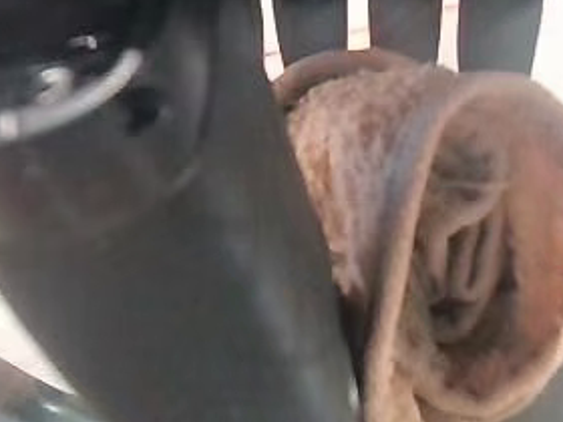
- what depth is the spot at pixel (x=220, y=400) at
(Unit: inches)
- 2.8 in
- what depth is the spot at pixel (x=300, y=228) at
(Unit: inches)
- 2.7 in
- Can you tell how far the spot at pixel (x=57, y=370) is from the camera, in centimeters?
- 7.0 cm
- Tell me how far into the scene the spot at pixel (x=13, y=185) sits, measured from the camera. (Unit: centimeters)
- 5.4 cm
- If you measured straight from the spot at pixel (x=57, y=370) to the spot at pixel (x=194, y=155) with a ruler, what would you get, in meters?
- 0.031 m
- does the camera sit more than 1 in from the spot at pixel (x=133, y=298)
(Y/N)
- Y
